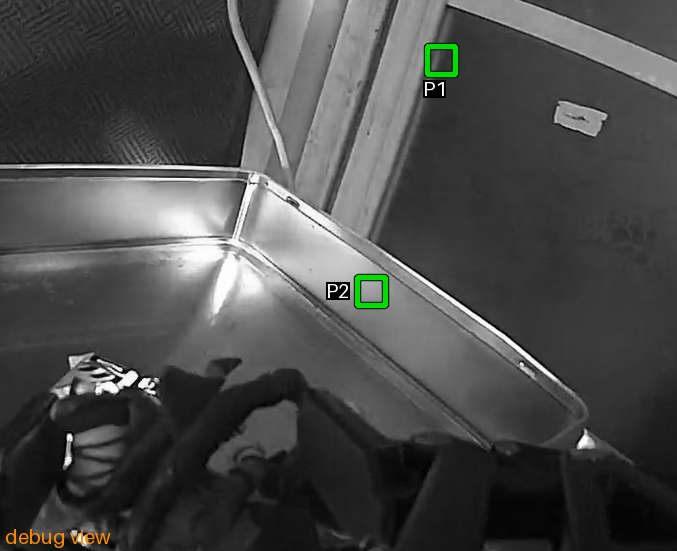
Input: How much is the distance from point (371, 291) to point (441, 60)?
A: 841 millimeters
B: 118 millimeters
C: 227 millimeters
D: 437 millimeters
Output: C
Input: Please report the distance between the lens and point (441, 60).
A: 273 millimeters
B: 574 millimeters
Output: B
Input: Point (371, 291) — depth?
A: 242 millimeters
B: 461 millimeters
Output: B
